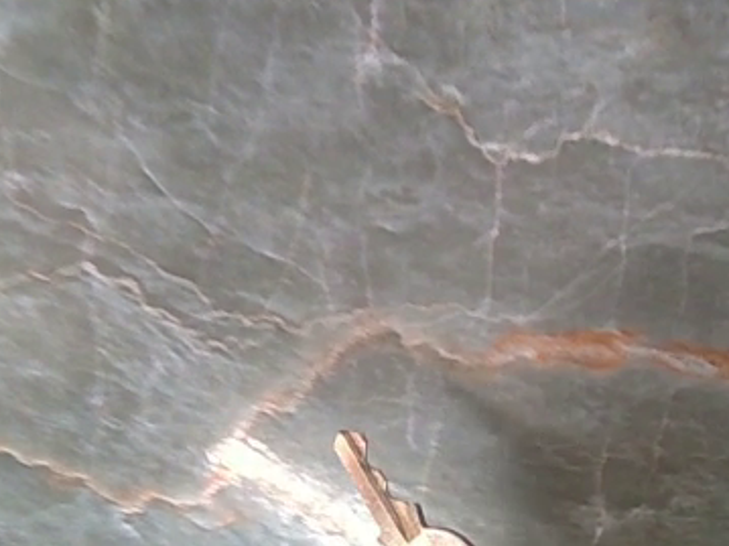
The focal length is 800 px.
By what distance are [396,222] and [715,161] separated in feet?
0.158

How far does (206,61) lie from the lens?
139 mm

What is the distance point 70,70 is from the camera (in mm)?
149

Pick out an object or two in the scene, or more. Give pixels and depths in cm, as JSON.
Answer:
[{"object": "small silvery key", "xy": [390, 506], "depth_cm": 12.4}]

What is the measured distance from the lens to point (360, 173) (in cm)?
12.8

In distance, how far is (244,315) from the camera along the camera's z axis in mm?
135

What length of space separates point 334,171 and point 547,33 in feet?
0.129

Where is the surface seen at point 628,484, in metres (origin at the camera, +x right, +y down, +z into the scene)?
(0.038, 0.031, 0.111)

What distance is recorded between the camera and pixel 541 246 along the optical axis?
0.384 feet

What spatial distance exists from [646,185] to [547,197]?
15 mm

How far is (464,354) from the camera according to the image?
12.1cm

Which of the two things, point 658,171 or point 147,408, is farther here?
point 147,408

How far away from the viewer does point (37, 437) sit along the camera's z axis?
0.150m

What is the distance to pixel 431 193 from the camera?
124 mm

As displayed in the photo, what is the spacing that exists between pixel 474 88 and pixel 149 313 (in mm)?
67

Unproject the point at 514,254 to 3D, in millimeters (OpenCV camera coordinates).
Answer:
(23, -3, 118)

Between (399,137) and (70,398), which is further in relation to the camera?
(70,398)
